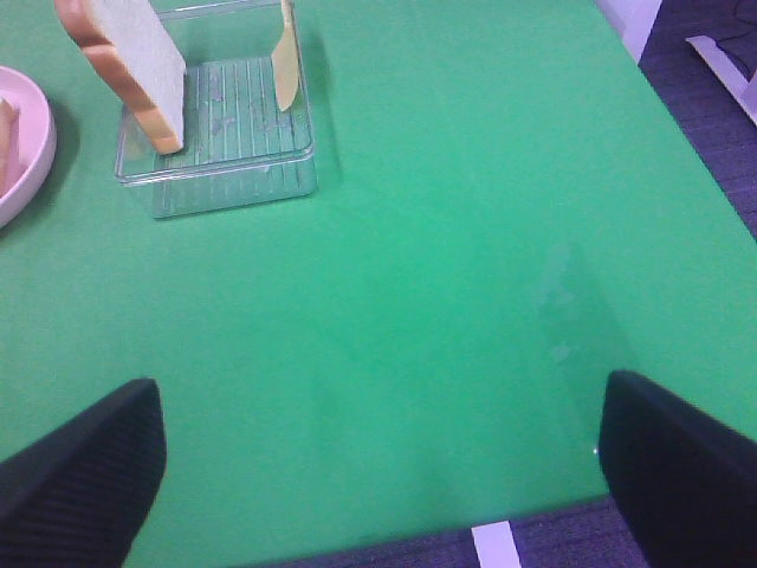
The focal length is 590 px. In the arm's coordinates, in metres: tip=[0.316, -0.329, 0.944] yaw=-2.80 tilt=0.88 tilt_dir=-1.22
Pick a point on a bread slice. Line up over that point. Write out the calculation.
Bread slice: pixel (120, 34)
Spot straight below the gripper: (375, 525)
Offset right in the image ≈ -0.166 m
Offset up in the image ≈ 0.292 m
Image right, in the arm's axes = (cos(yaw), sin(yaw)) = (cos(-2.80), sin(-2.80)) = (-0.942, -0.335)
Image up, in the arm's axes = (-sin(yaw), cos(yaw)) = (0.335, -0.942)
Move = offset right · image right + offset up · image up = -0.166 · (-0.942, -0.335) + 0.292 · (0.335, -0.942) = (0.254, -0.219) m
New position = tip + move = (0.316, -0.329) + (0.254, -0.219) = (0.570, -0.548) m
Distance to move = √(0.254² + (-0.219)²) = 0.335 m
Lined up before the move (within 0.02 m)? 0.335 ≥ 0.02, so no
